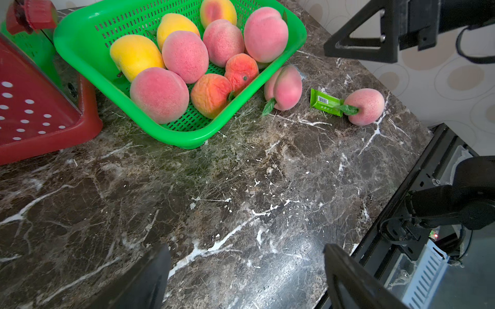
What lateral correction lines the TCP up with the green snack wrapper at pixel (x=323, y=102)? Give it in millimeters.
It's 182 millimeters right.
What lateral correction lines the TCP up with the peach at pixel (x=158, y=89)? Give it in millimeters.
It's 120 millimeters left.
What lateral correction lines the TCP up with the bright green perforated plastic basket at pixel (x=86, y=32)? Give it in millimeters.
It's 235 millimeters left.
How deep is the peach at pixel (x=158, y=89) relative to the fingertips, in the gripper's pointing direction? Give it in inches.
The peach at pixel (x=158, y=89): 7.5 inches.
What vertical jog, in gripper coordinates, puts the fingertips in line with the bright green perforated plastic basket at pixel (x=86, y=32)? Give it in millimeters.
Move 121 millimeters up.
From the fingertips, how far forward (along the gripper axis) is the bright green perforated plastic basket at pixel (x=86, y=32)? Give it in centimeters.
Estimated 24.2 centimeters.
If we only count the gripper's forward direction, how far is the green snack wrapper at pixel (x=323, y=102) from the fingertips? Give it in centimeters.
That'd be 34.7 centimeters.
